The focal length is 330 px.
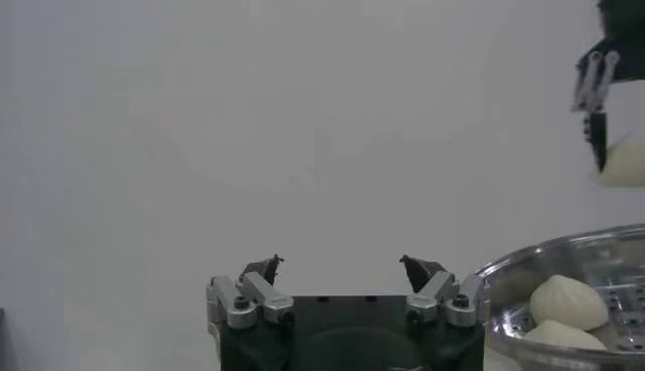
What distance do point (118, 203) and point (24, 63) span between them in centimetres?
32.7

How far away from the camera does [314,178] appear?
634mm

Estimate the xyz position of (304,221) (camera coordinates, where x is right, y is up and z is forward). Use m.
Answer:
(-0.037, -0.066, 0.636)

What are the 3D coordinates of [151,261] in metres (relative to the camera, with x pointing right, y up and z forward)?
(-0.340, -0.147, 0.649)

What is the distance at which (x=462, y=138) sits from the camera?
0.624 m

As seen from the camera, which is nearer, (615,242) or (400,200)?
(615,242)

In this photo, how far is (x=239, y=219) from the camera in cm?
64.0

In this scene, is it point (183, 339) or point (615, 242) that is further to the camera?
point (183, 339)

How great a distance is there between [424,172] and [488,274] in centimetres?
23.9

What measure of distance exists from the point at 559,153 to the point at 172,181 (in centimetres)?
73.8

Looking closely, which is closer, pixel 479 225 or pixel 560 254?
pixel 560 254

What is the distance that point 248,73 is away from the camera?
0.634m

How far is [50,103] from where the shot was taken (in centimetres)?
64.2

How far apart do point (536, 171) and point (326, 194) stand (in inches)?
15.66

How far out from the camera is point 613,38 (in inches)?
12.13

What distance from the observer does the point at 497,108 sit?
2.040 ft

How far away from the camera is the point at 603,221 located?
2.003ft

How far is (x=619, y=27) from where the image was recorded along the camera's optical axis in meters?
0.305

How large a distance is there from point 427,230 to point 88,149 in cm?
67.7

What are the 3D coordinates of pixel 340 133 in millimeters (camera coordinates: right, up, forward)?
(30, 101, 631)

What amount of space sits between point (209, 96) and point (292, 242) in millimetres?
323
